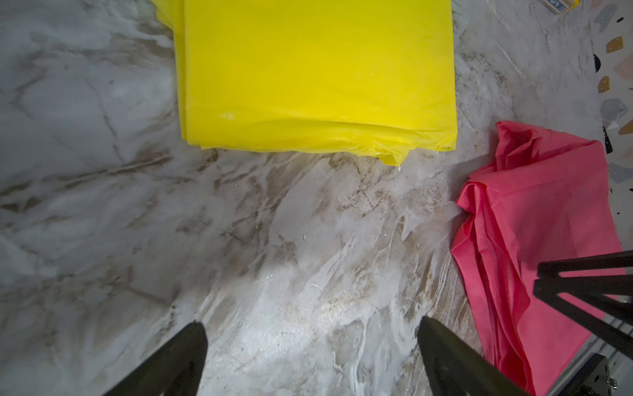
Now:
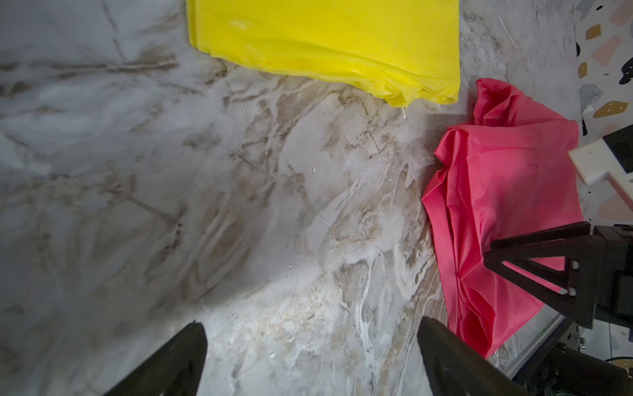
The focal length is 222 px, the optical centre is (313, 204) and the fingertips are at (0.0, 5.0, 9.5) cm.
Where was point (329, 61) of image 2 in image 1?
[317, 134]
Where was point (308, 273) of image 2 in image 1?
[300, 339]
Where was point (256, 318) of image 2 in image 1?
[247, 389]
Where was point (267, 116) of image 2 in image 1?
[257, 191]
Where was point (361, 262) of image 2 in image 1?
[355, 322]
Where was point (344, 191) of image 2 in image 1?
[336, 253]
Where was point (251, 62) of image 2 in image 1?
[240, 146]
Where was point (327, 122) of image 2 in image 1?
[318, 187]
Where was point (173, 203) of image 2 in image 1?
[168, 287]
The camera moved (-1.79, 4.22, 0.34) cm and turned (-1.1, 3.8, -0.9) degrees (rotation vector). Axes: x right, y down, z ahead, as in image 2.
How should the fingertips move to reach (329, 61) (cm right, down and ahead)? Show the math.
Same point in image 1: (317, 134)
Lens distortion: small
Corrected for the turn = (317, 134) rotated by (1.1, -3.8, 0.9) degrees = (303, 129)
Disparity in y = 129 - 61 = 68 px
Pixels from centre = 129 - 204 = -75 px
Depth = (focal length × move down - pixels from centre × move ahead) / disparity = (222 × 4.22 - (-75) × 0.34) / 68 = (936.84 - (-25.5)) / 68 = 962.34 / 68 = 14.2 cm
Right of the camera ≈ 1.0 cm
Down from the camera ≈ -8.6 cm
Offset = (right, down, depth) - fingertips = (1.0, -8.6, 14.2) - (0.0, 5.0, 9.5) = (1.0, -13.6, 4.7) cm
Between the fingers? no
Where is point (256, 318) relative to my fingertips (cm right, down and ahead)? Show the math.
Same point in image 1: (247, 389)
Lens distortion: small
Corrected for the turn = (247, 389) rotated by (1.1, -3.8, 0.9) degrees = (229, 385)
Disparity in y = 385 - 318 = 67 px
Pixels from centre = 385 - 204 = 181 px
Depth = (focal length × move down - pixels from centre × move ahead) / disparity = (222 × 4.22 - 181 × 0.34) / 67 = (936.84 - 61.54) / 67 = 875.3 / 67 = 13.1 cm
Right of the camera ≈ -3.4 cm
Down from the camera ≈ 6.3 cm
Offset = (right, down, depth) - fingertips = (-3.4, 6.3, 13.1) - (0.0, 5.0, 9.5) = (-3.4, 1.3, 3.6) cm
Between the fingers? no
